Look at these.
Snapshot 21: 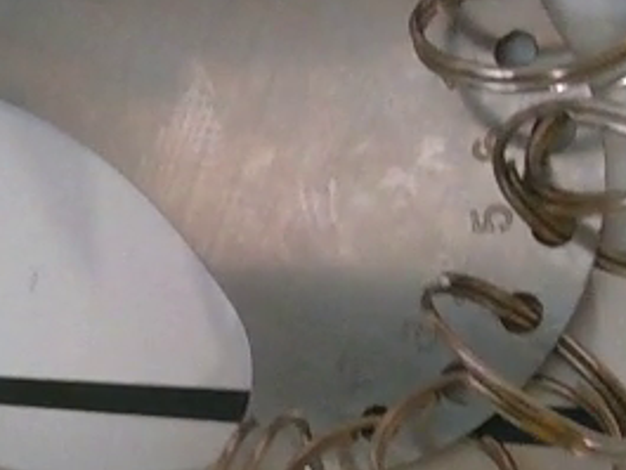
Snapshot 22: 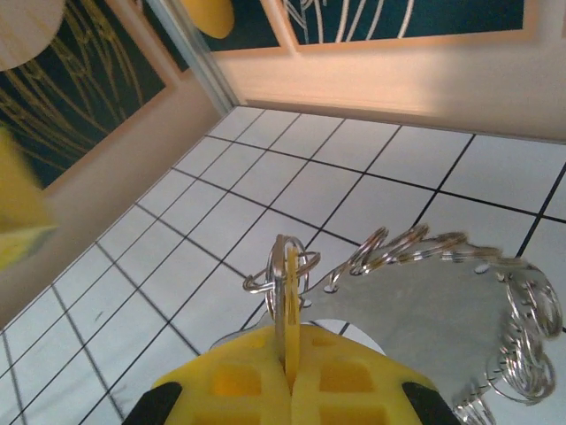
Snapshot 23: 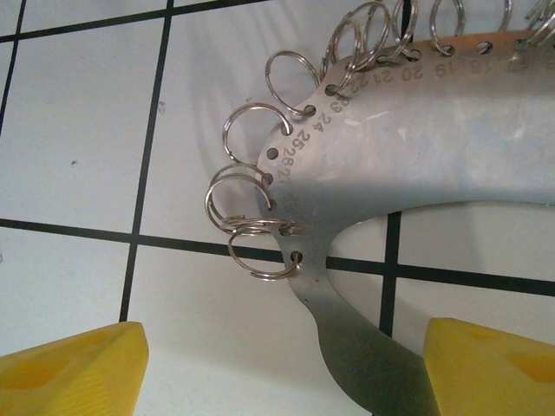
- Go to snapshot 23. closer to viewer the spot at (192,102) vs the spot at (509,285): The spot at (509,285)
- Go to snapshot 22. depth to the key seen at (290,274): 8 centimeters
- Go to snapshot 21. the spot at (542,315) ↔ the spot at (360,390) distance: 2 centimeters
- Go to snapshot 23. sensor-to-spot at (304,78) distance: 12 centimeters
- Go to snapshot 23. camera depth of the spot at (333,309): 11 centimeters
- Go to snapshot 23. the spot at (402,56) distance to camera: 11 centimeters
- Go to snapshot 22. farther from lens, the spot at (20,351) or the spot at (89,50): The spot at (89,50)
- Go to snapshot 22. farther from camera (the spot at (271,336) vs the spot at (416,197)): The spot at (416,197)
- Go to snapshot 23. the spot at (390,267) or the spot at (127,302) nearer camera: The spot at (390,267)
